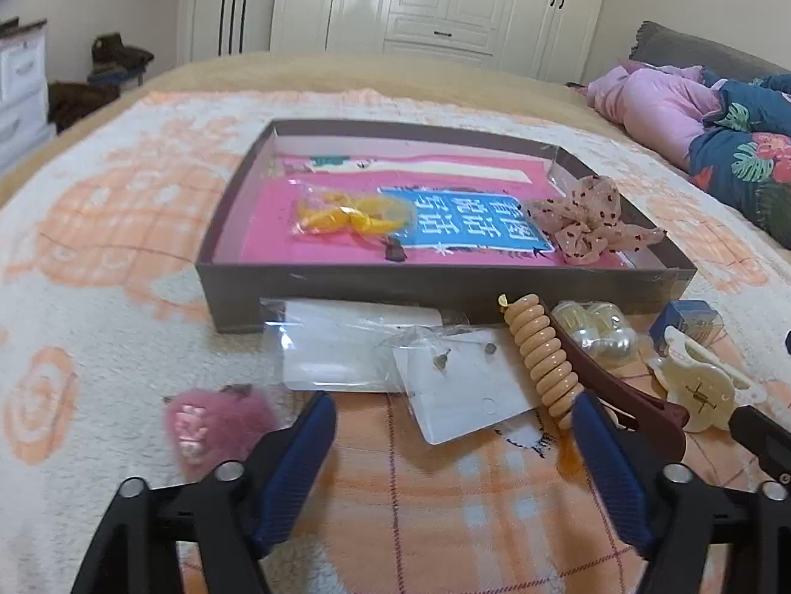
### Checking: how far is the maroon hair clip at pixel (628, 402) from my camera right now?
Its depth is about 13.6 centimeters.

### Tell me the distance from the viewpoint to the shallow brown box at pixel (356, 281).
I'd estimate 15.2 centimeters.

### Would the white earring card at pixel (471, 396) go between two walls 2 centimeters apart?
no

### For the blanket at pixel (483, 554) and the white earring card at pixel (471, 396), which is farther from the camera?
Probably the white earring card.

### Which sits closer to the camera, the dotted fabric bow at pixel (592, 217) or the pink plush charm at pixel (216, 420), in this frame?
The pink plush charm is closer to the camera.

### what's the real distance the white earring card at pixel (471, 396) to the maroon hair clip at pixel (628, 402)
About 6.5 centimeters.

